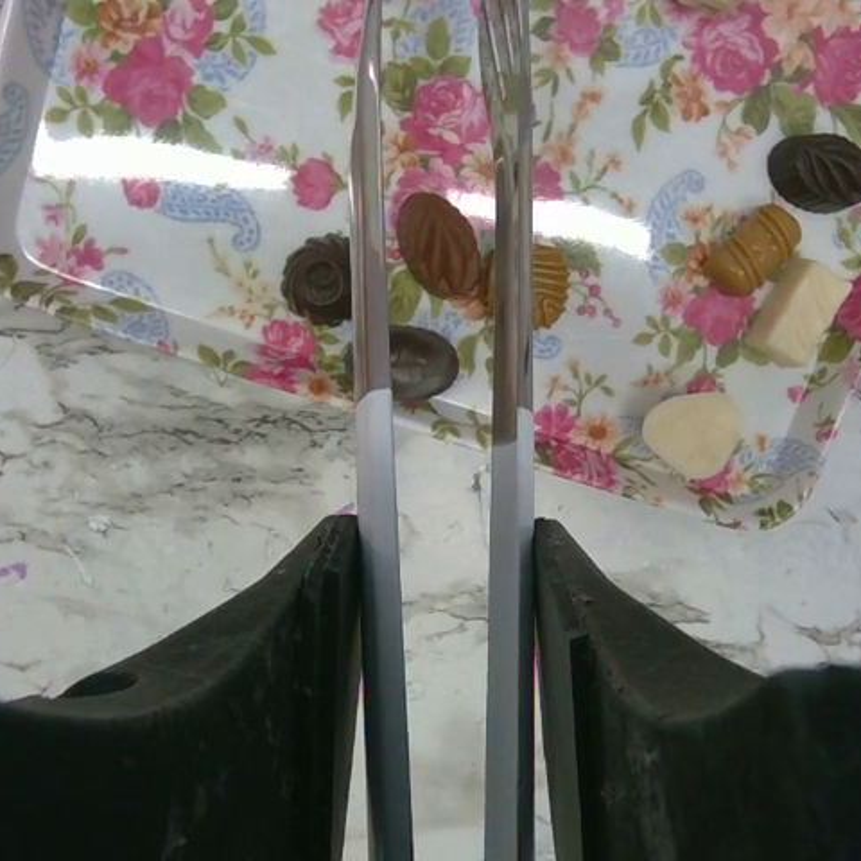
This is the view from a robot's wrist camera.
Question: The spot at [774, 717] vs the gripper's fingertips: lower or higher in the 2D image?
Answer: The spot at [774, 717] is lower in the 2D image.

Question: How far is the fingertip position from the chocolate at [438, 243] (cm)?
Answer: Roughly 12.4 cm.

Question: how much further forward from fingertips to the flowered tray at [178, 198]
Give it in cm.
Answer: 13.4 cm forward.

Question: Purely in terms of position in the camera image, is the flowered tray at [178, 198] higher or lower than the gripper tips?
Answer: In the camera image, the flowered tray at [178, 198] appears higher than the gripper tips.

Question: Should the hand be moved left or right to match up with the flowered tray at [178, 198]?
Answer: The answer is left.

